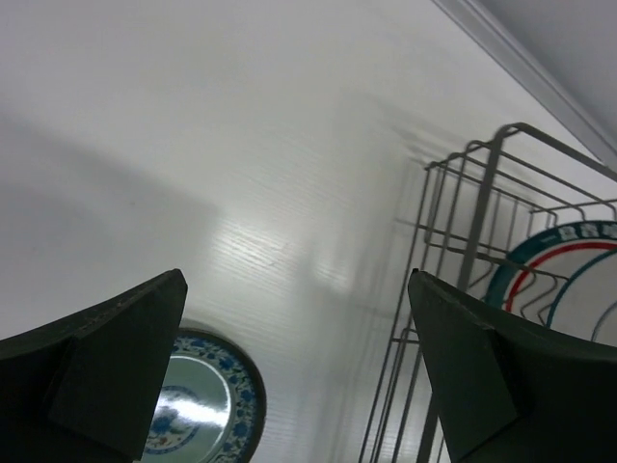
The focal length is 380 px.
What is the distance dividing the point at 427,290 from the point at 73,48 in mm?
269

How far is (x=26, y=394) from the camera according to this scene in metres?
0.067

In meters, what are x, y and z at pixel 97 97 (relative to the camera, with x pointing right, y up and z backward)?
(-0.145, 0.091, -0.254)

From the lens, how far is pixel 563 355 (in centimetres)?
6.4

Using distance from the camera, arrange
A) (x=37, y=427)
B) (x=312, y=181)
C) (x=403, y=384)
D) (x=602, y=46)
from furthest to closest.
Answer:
1. (x=602, y=46)
2. (x=403, y=384)
3. (x=312, y=181)
4. (x=37, y=427)

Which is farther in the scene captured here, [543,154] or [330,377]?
[543,154]

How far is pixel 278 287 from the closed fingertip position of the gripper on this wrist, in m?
0.177

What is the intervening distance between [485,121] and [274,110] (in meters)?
0.247

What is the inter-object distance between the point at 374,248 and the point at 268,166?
129 millimetres

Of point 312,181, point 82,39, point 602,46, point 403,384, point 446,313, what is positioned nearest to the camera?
point 446,313

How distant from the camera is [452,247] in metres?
0.403

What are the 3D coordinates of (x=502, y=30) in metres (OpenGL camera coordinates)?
(0.213, 0.225, -0.418)

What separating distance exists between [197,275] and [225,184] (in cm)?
7.4

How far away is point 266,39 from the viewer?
0.300 metres

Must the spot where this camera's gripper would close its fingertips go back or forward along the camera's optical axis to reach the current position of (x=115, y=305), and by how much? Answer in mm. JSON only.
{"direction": "back", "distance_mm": 43}

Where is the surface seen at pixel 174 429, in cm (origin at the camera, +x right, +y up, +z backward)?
(-10.7, -15.4, -29.1)

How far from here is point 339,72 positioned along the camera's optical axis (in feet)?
1.086

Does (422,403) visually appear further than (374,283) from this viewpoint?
Yes

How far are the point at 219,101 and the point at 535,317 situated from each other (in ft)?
1.250

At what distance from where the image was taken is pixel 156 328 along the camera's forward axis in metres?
0.122

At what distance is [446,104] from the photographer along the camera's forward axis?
388 mm

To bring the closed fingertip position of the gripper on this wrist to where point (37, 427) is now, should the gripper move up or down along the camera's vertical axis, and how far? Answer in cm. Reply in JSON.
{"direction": "down", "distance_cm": 1.8}

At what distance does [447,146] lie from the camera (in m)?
0.393

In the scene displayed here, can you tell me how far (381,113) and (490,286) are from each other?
0.751 feet

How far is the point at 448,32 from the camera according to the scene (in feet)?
1.254

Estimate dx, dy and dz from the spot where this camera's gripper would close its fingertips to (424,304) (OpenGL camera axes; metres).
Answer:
(0.045, -0.006, 0.021)

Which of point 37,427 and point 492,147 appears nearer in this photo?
point 37,427
